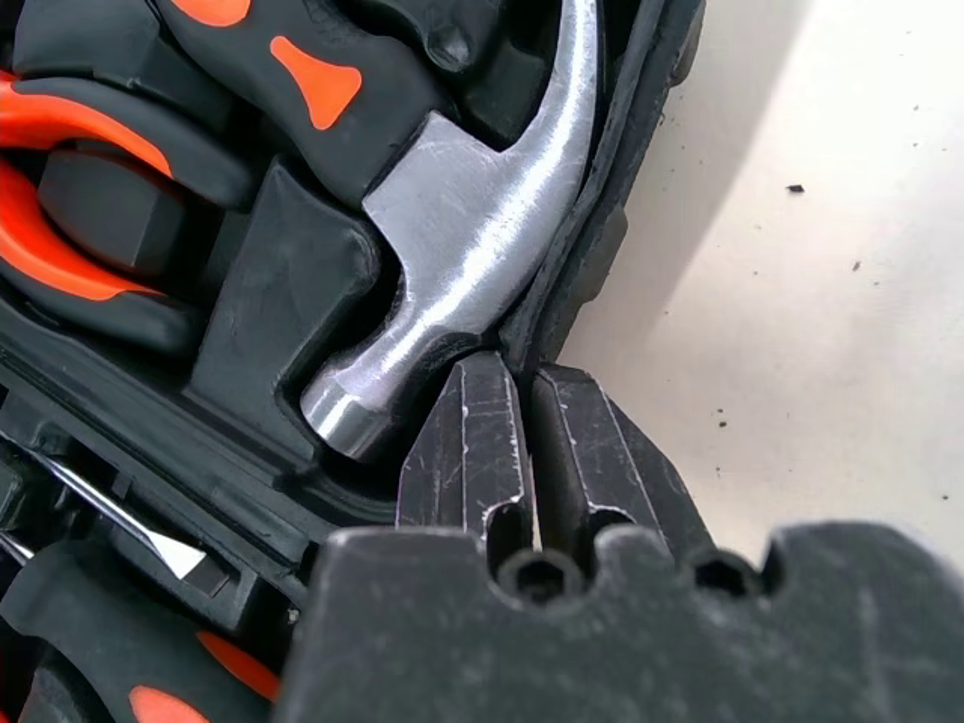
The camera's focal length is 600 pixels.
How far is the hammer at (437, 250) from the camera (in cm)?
10.6
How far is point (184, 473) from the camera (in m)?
0.117
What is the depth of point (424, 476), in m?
0.071
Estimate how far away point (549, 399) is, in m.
0.089
